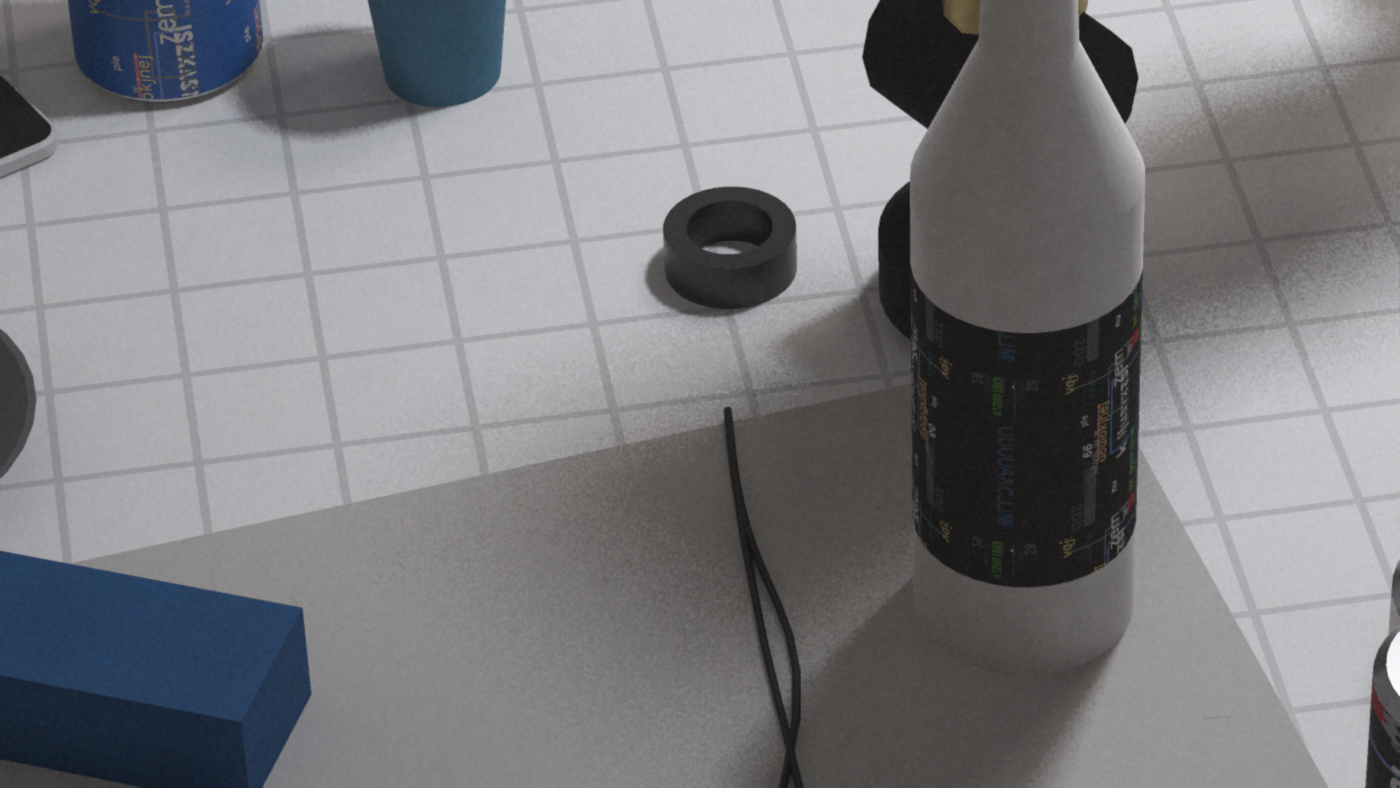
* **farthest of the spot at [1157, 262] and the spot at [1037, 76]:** The spot at [1157, 262]
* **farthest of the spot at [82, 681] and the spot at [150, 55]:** The spot at [150, 55]
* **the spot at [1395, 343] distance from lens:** 2.00 m
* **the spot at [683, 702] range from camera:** 1.86 m
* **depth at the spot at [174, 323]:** 2.03 m
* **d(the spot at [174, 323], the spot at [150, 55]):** 0.14 m
